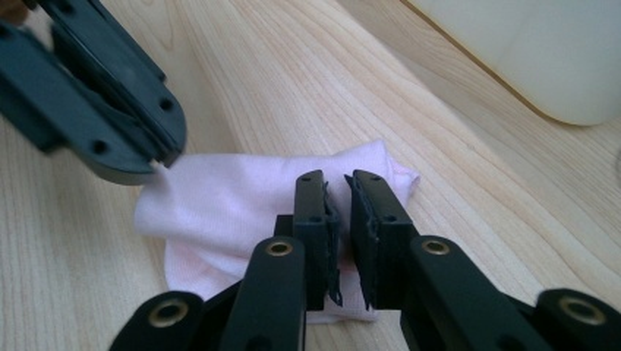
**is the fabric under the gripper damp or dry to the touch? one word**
Unknown

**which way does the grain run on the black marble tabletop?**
The tabletop isn't black marble, it's a light wood-grain surface.

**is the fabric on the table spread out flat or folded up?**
folded up

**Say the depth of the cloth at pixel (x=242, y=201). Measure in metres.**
0.097

